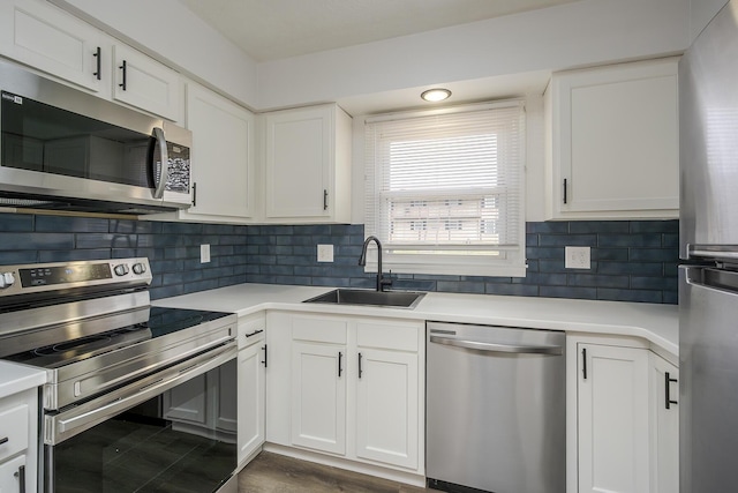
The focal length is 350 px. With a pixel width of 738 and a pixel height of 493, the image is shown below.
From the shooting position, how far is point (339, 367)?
1854 millimetres

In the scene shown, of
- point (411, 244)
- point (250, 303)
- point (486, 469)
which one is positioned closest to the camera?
point (486, 469)

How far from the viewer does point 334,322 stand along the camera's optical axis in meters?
1.87

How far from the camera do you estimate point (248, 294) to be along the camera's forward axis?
2.23 m

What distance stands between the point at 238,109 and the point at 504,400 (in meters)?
2.23

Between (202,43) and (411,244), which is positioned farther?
(411,244)

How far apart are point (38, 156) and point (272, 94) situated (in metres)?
1.43

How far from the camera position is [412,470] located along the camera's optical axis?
1764 mm

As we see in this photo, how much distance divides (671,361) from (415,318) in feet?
3.23

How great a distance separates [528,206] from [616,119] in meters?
0.63

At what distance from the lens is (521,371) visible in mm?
1585

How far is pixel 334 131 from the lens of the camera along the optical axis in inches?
87.9

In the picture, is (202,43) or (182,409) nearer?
(182,409)

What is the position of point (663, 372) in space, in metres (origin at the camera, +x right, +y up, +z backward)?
(1.13, -0.48, -1.34)

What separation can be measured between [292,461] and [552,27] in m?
2.70

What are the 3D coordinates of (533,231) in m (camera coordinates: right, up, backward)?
(1.01, 0.09, -2.16)

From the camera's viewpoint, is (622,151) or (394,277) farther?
(394,277)

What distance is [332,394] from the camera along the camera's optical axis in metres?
1.88

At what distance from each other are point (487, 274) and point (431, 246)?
15.5 inches

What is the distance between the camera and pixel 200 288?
2352mm

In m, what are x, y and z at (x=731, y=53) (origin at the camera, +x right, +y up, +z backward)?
(0.68, 0.36, -0.66)

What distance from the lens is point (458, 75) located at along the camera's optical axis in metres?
1.92

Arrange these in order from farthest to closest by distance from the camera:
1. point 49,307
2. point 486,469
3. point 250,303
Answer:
point 250,303 → point 486,469 → point 49,307
